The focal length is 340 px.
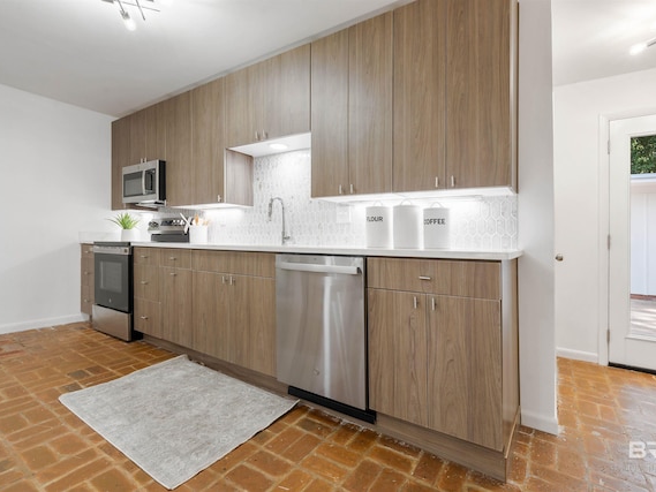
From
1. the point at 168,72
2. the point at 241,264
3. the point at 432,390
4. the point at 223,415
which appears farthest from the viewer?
the point at 168,72

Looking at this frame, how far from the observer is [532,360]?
6.39 feet

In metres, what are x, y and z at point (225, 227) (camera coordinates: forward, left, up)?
(3.64, 1.09, 0.20)

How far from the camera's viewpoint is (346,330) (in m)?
1.94

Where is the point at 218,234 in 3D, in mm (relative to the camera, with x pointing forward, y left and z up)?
(3696, 1187, 126)

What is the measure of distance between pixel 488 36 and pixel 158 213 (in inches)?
161

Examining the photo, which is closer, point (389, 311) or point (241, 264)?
point (389, 311)

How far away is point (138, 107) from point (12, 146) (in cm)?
136

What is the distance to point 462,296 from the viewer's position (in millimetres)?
1578

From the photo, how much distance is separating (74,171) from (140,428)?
3645mm

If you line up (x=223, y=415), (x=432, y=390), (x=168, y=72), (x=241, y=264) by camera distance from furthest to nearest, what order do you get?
(x=168, y=72)
(x=241, y=264)
(x=223, y=415)
(x=432, y=390)

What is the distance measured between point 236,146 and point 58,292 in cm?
302

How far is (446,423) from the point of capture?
5.32ft

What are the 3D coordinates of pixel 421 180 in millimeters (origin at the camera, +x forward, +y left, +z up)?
(2015, -562, 396)

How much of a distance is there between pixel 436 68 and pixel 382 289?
51.8 inches

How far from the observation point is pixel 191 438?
72.6 inches

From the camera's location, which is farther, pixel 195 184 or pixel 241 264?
pixel 195 184

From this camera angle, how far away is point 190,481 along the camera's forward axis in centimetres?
154

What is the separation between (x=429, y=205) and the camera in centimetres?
231

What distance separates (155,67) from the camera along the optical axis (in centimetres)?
312

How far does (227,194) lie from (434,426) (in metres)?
2.50

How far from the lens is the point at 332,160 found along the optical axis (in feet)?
7.80

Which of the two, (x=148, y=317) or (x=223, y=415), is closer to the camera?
(x=223, y=415)
